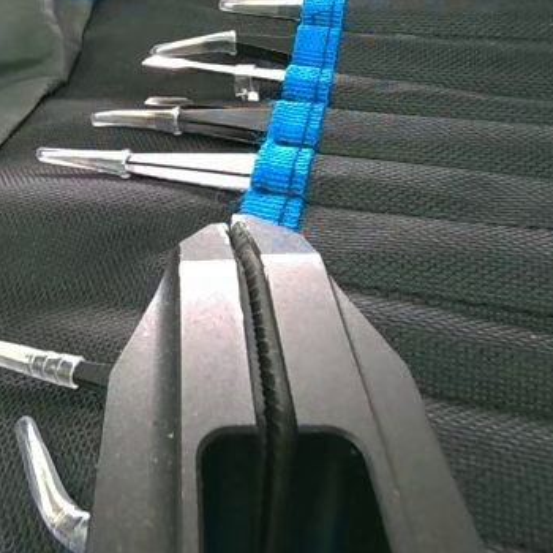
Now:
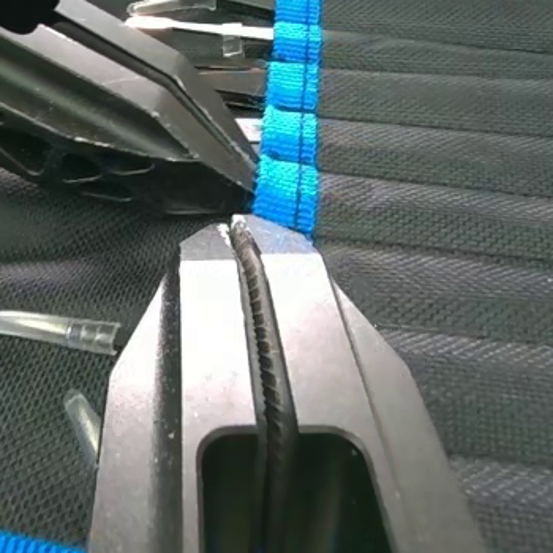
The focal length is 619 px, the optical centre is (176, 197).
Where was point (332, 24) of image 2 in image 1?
[348, 69]
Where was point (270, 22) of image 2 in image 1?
[285, 65]
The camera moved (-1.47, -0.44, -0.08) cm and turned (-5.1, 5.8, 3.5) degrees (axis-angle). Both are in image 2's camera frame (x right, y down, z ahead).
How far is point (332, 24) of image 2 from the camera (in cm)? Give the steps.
Match in image 1: (348, 69)
Lens distortion: small
Without the rotation = (348, 69) rotated by (5.1, -5.8, -3.5) degrees = (276, 5)
Disparity in x = 276 - 332 = -56 px
Pixels from centre = 276 - 176 = 100 px
Depth = (focal length × move right - pixels from centre × move ahead) / disparity = (619 × (-1.47) - 100 × (-0.08)) / (-56) = (-909.93 - (-8)) / (-56) = -901.93 / (-56) = 16.1 cm
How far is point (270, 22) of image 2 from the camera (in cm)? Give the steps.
Match in image 1: (285, 65)
Lens distortion: small
Without the rotation = (285, 65) rotated by (5.1, -5.8, -3.5) degrees = (213, 3)
Disparity in x = 213 - 270 = -57 px
Pixels from centre = 213 - 176 = 37 px
Depth = (focal length × move right - pixels from centre × move ahead) / disparity = (619 × (-1.47) - 37 × (-0.08)) / (-57) = (-909.93 - (-2.96)) / (-57) = -906.97 / (-57) = 15.9 cm
